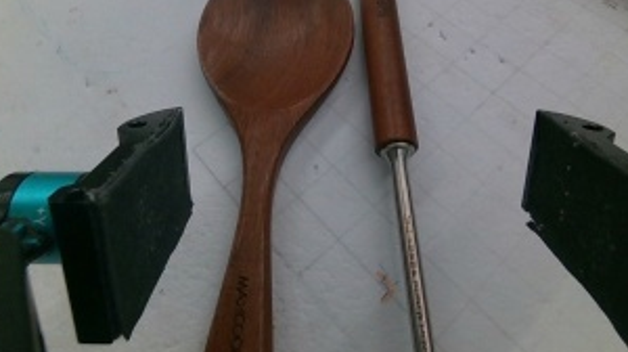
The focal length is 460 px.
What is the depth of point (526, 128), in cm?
19.6
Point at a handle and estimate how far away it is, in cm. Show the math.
Location: (384, 49)
Edge pixels: (364, 49), (399, 45)
Apparent span = sqrt((399 - 364)^2 + (49 - 45)^2) = 35 px
True span ≈ 1.6 cm
Distance = focal length * true span / apparent span = 460 * 1.6 / 35 = 21.0 cm
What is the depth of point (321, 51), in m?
0.21
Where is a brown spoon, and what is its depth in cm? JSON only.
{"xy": [277, 32], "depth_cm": 22.6}
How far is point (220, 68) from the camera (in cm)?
20.6
